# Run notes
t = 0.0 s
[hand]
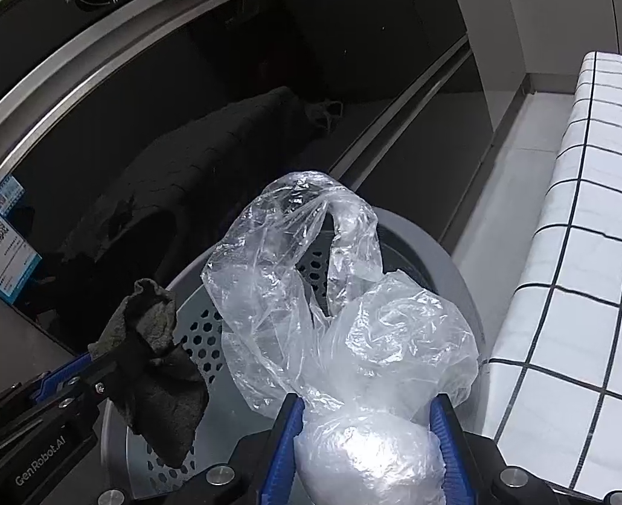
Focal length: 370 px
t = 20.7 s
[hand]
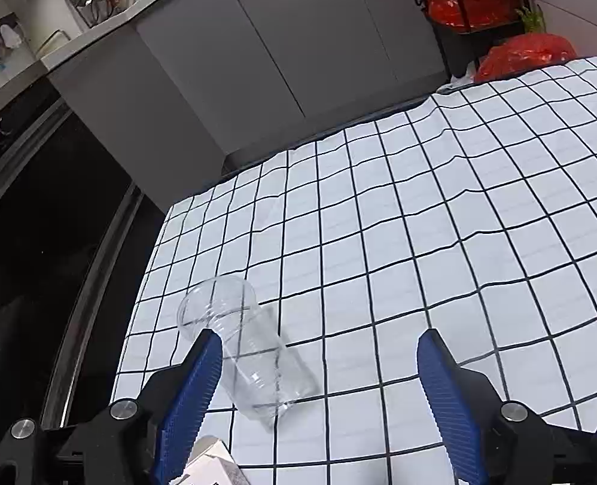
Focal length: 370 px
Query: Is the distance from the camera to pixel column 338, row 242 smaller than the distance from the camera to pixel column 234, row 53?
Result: Yep.
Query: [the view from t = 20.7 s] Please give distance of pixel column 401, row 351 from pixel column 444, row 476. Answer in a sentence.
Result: The real-world distance between pixel column 401, row 351 and pixel column 444, row 476 is approximately 89 millimeters.
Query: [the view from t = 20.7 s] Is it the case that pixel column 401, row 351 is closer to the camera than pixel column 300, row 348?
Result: Yep.
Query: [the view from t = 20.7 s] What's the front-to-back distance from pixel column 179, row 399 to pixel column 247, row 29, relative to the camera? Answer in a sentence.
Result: The depth gap between pixel column 179, row 399 and the farther pixel column 247, row 29 is 960 millimeters.
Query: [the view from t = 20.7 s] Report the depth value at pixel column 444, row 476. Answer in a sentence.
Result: The z-distance from the camera to pixel column 444, row 476 is 164 millimeters.
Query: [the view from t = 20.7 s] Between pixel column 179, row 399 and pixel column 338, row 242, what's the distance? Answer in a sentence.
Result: In the real scene, pixel column 179, row 399 and pixel column 338, row 242 are separated by 254 millimeters, point to point.
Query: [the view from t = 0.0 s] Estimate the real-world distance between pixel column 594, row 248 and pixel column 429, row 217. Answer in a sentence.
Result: Measured in 3D, the distance from pixel column 594, row 248 to pixel column 429, row 217 is 505 millimeters.
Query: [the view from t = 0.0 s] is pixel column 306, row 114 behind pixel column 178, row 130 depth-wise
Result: Yep.
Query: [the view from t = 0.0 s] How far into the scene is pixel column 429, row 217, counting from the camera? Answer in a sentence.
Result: Relative to the camera, pixel column 429, row 217 sits at a depth of 660 millimeters.
